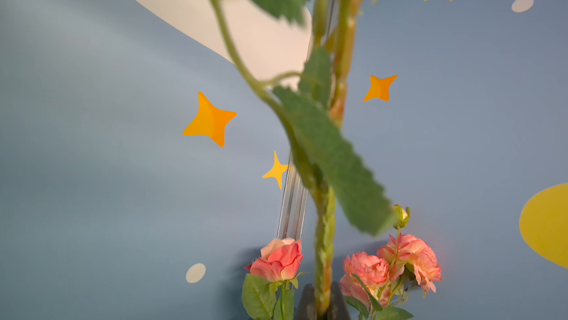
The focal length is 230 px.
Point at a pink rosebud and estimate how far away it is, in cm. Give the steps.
Pixel: (277, 266)
Edge pixels: (255, 260), (302, 259)
Size in pixels = √((302 - 255)² + (260 - 259)²) = 47 px
Physical size ≈ 6.7 cm
Depth = focal length · physical size / size in pixels = 230 · 6.7 / 47 = 32.8 cm
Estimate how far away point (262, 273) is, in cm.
31.5
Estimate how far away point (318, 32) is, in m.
0.070
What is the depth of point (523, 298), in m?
0.264
